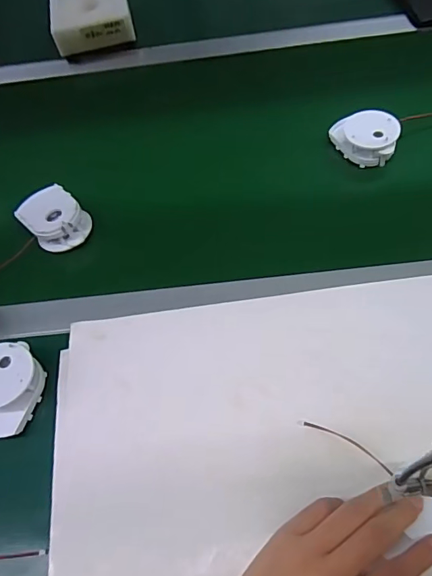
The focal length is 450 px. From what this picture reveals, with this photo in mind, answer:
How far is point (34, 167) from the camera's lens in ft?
3.08

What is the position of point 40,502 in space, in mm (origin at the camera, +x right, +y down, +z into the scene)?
(-149, 184, 391)

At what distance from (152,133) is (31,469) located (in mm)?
737

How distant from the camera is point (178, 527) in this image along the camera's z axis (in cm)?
37.2

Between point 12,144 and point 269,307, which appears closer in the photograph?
point 269,307

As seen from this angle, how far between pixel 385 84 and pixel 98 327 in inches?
23.19

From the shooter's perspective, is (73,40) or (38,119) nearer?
(73,40)

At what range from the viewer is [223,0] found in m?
1.97

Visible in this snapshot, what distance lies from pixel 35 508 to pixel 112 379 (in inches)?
4.92

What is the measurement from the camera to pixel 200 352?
44.8cm

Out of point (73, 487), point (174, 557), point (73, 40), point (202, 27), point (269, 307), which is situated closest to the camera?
point (174, 557)

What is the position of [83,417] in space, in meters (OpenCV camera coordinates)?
(-0.122, 0.121, 0.427)

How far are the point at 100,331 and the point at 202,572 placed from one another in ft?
0.79

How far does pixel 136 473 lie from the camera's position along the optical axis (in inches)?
15.73

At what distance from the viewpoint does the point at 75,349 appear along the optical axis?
1.504 feet

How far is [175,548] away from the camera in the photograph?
1.190ft

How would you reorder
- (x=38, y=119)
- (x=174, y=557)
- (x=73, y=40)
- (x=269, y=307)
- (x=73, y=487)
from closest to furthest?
(x=174, y=557), (x=73, y=487), (x=269, y=307), (x=73, y=40), (x=38, y=119)

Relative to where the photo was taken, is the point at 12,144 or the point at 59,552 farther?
the point at 12,144

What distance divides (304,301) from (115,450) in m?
0.23

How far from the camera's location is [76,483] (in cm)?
39.9

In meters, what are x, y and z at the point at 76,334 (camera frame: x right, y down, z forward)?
(-0.138, 0.048, 0.465)

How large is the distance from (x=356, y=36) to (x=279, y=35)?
4.90 inches

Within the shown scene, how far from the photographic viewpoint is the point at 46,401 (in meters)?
0.44
